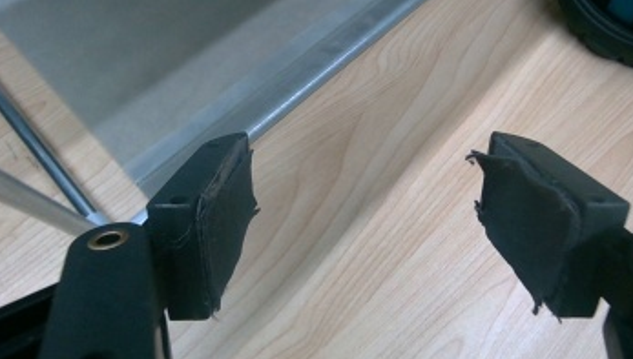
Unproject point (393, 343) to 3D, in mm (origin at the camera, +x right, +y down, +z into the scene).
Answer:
(40, 85, 205)

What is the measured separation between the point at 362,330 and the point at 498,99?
0.176 metres

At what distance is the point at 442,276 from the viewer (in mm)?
217

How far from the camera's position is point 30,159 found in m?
0.257

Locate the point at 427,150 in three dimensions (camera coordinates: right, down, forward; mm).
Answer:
(71, -19, 248)

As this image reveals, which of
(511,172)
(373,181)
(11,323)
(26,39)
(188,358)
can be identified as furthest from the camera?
(26,39)

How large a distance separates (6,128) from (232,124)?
0.146 meters

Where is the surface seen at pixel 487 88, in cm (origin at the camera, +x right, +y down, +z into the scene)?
(11.9, -6.3, 26.5)

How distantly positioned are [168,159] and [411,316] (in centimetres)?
17.1

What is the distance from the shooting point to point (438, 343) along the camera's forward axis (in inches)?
8.01

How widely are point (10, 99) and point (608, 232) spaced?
0.334 m

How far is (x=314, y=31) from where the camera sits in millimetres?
287

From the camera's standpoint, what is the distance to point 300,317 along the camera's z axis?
212mm

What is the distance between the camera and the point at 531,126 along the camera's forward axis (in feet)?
0.824

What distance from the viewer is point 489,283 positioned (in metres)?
0.214

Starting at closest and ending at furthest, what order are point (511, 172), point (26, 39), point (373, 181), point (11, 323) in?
point (11, 323) → point (511, 172) → point (373, 181) → point (26, 39)

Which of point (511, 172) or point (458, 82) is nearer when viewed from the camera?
point (511, 172)

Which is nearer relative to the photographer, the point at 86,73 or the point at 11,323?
the point at 11,323

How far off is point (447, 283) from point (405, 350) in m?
0.043

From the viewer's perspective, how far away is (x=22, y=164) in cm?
25.5

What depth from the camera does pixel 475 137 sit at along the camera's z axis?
9.83 inches

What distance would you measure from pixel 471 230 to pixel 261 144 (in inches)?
5.44

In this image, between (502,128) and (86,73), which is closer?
(502,128)
